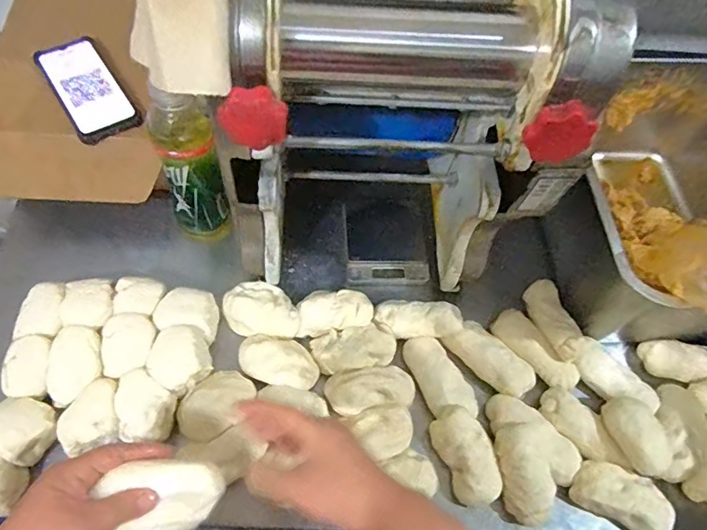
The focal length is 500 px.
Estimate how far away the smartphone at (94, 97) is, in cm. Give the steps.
Edges: (62, 45), (115, 134)
Real size across the line of sight ≈ 13.4 cm
Size in pixels = √((115 − 62)² + (134 − 45)²) = 104 px
Depth = focal length × real size ÷ size in pixels = 500 × 13.4 ÷ 104 = 64.4 cm
